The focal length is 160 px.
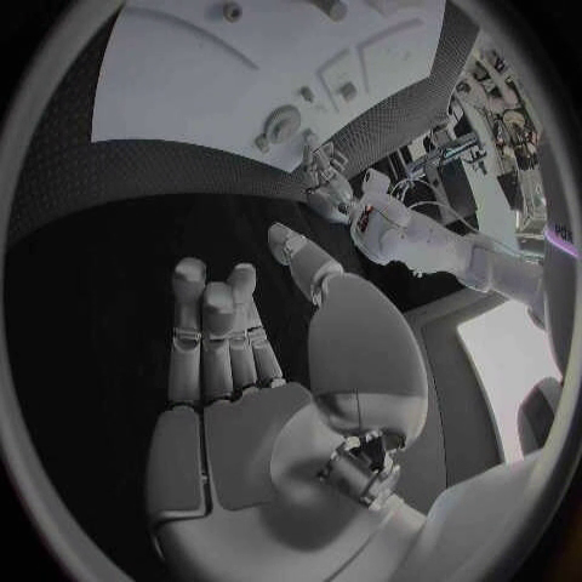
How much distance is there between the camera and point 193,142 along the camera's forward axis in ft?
0.54

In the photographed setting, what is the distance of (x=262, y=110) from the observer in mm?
174

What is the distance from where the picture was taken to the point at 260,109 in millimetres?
170

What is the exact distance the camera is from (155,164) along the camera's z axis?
0.15 m

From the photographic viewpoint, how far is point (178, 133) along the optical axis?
13.8 centimetres

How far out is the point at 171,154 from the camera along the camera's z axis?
158 mm

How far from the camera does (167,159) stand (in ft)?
0.52
